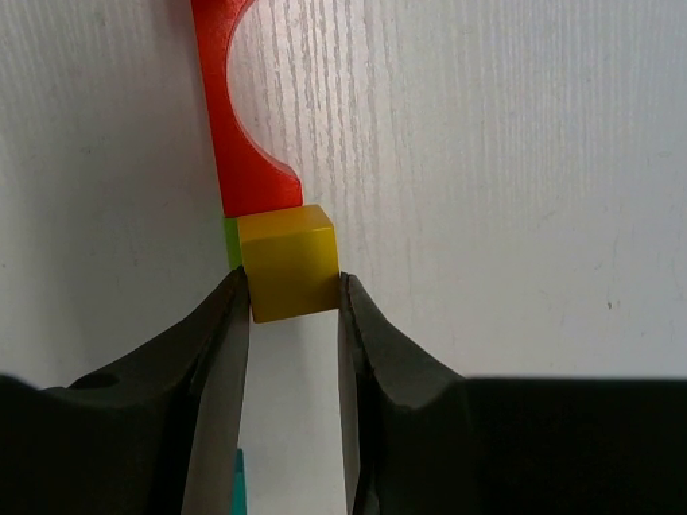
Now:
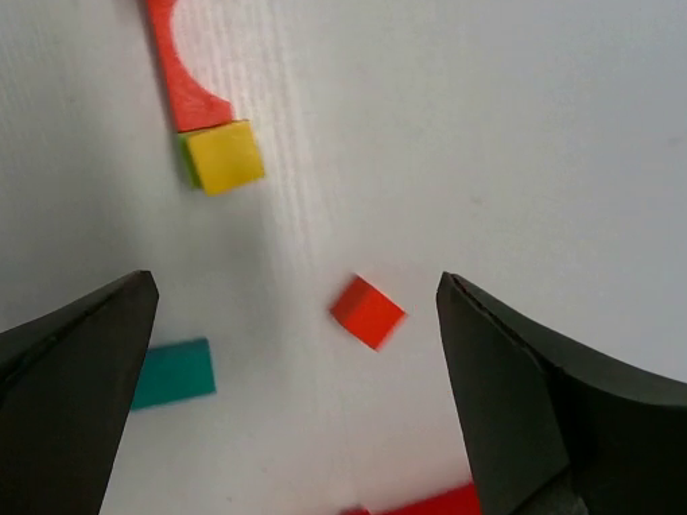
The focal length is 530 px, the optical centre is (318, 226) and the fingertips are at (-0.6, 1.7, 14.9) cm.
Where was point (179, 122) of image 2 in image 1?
[229, 202]
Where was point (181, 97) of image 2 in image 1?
[233, 167]
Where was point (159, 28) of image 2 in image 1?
[210, 70]
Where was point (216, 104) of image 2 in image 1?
[279, 179]
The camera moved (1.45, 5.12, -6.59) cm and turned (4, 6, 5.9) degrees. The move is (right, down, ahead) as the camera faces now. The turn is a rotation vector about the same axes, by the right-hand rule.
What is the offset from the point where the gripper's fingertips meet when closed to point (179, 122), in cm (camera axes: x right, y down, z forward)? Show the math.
Same point in image 1: (229, 202)
Lens distortion: small
With the camera's turn undone = (229, 202) rotated by (-4, -6, -5.9) degrees = (171, 251)
Shift in y = 251 − 122 = 129 px
Pixels from centre = 251 − 226 = 25 px
Depth = (focal length × move down − pixels from centre × move ahead) / shift = (530 × 5.12 − 25 × (-6.59)) / 129 = (2713.6 − (-164.75)) / 129 = 2878.35 / 129 = 22.3 cm
Right of the camera = (x − centre x) × depth / focal length = (179 − 318) × 22.3 / 530 = -5.8 cm
Down from the camera = (y − centre y) × depth / focal length = (122 − 226) × 22.3 / 530 = -4.4 cm
From the fingertips = (right, down, depth) − fingertips = (-5.8, -4.4, 22.3) − (-0.6, 1.7, 14.9) = (-5.2, -6.1, 7.4) cm
Between the fingers? no
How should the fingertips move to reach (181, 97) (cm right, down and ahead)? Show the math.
Same point in image 1: (233, 167)
Lens distortion: small
With the camera's turn undone = (233, 167) rotated by (-4, -6, -5.9) degrees = (172, 215)
Shift in y = 215 − 97 = 118 px
Pixels from centre = 215 − 226 = -11 px
Depth = (focal length × move down − pixels from centre × move ahead) / shift = (530 × 5.12 − (-11) × (-6.59)) / 118 = (2713.6 − 72.49) / 118 = 2641.11 / 118 = 22.4 cm
Right of the camera = (x − centre x) × depth / focal length = (181 − 318) × 22.4 / 530 = -5.8 cm
Down from the camera = (y − centre y) × depth / focal length = (97 − 226) × 22.4 / 530 = -5.5 cm
From the fingertips = (right, down, depth) − fingertips = (-5.8, -5.5, 22.4) − (-0.6, 1.7, 14.9) = (-5.2, -7.2, 7.5) cm
Between the fingers? no
